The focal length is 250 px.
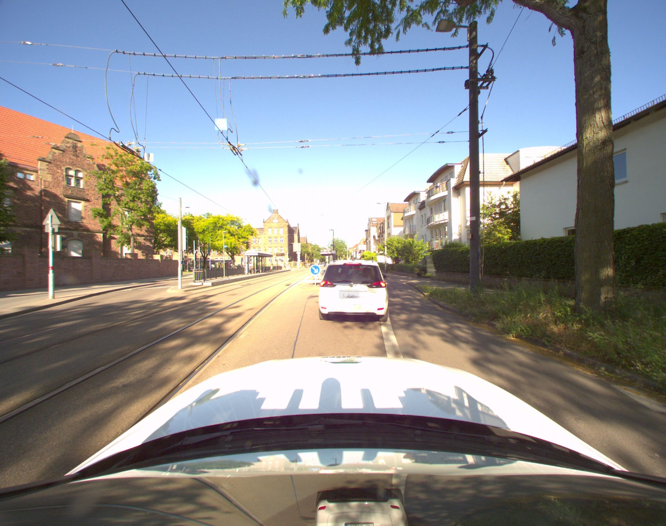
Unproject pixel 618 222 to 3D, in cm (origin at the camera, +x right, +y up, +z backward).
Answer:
(1269, 177, -1127)

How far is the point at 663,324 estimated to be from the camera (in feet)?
11.6

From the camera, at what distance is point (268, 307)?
28.8 feet

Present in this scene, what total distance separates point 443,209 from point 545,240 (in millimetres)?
17976

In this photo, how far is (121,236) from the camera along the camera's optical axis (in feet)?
103

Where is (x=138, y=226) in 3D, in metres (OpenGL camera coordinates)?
(-29.60, 5.07, -36.96)

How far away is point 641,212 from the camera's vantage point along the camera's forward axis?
10415mm

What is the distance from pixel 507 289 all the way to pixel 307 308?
5.82 meters

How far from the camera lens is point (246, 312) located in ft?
26.1

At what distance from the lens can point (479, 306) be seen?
6.67 metres

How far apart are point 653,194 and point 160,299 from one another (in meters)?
21.3

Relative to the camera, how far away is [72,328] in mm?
6430

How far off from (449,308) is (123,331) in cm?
918

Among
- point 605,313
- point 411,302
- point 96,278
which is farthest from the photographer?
point 96,278

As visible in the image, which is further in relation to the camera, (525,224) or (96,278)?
(96,278)

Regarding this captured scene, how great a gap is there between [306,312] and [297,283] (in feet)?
38.3

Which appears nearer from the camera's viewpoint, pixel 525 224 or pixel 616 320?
pixel 616 320

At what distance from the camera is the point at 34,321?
7.16 m

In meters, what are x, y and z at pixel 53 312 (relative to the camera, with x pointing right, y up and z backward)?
(-9.96, -1.76, -8.74)

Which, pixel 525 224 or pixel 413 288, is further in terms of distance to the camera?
pixel 525 224

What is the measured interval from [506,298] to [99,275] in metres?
28.0

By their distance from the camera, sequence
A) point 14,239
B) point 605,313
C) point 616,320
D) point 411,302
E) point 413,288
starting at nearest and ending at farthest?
1. point 616,320
2. point 605,313
3. point 411,302
4. point 413,288
5. point 14,239

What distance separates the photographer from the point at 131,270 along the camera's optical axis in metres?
24.8
